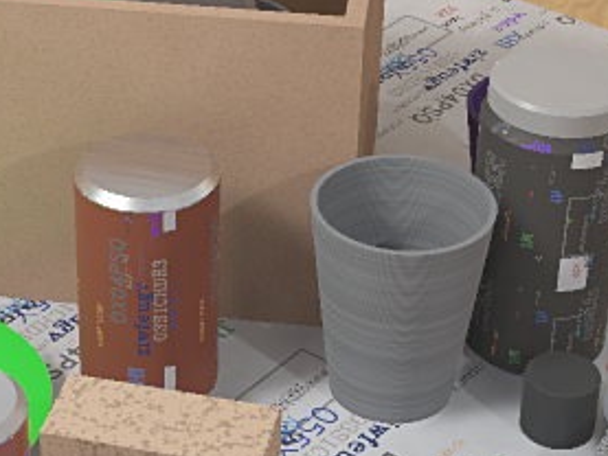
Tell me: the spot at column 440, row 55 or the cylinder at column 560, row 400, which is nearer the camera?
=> the cylinder at column 560, row 400
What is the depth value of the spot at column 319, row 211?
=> about 35.4 in
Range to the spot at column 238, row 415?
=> about 31.4 in
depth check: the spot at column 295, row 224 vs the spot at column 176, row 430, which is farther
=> the spot at column 295, row 224
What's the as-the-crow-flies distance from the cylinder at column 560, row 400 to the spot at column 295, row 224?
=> about 6.1 in
